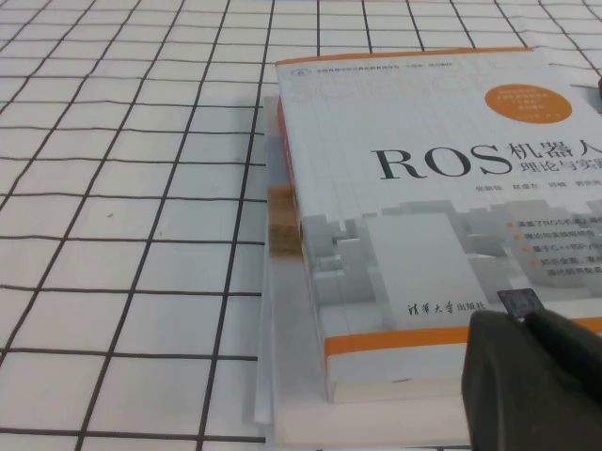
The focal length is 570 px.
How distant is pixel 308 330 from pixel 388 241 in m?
0.055

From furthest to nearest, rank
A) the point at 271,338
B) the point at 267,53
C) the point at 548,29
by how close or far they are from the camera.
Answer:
the point at 548,29, the point at 267,53, the point at 271,338

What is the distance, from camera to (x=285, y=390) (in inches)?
9.49

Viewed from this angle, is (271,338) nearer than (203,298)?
Yes

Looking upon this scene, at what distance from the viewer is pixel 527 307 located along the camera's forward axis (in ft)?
0.736

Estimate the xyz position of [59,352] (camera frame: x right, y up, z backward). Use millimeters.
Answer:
(-109, -55, -266)

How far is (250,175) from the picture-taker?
372 millimetres

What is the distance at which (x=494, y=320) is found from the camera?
10.7 cm

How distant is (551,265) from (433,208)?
5.8 cm

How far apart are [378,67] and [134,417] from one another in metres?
0.274

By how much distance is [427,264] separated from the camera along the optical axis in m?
0.243

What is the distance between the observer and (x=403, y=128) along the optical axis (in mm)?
331

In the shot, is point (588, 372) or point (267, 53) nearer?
point (588, 372)

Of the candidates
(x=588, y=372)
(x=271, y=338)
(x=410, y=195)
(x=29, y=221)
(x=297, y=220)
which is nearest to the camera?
(x=588, y=372)

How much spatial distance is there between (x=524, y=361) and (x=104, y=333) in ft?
0.739

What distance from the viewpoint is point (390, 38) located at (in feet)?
1.782

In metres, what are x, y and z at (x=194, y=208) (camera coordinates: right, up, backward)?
(-0.061, 0.015, -0.347)

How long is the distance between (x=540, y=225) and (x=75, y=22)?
49.8 centimetres

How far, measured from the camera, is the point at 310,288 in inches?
9.78

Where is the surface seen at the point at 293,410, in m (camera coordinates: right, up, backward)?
(-0.001, -0.073, -0.235)

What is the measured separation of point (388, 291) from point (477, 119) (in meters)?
0.156

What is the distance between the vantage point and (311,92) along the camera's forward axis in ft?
1.202

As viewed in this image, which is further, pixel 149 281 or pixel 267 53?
pixel 267 53
